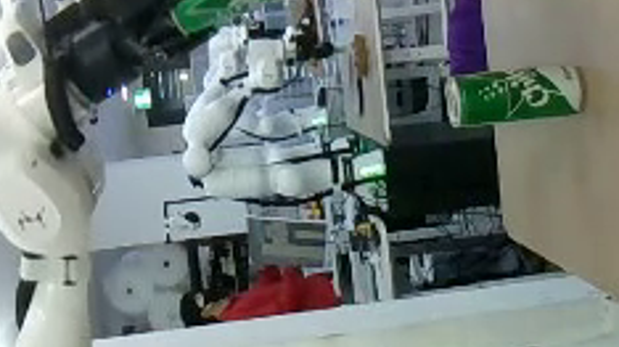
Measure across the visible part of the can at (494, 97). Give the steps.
Real span ≈ 13.6 cm
Edge pixels: (445, 102), (580, 89)
Span in pixels = sqrt((580 - 445)^2 + (102 - 89)^2) = 136 px
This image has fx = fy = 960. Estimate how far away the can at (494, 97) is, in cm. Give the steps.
Depth = focal length * real span / span in pixels = 960 * 13.6 / 136 = 96.0 cm
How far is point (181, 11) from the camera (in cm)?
84.9
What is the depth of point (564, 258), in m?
1.079
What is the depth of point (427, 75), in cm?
367.0
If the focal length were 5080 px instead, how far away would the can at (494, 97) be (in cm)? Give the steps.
Depth = focal length * real span / span in pixels = 5080 * 13.6 / 136 = 508.0 cm
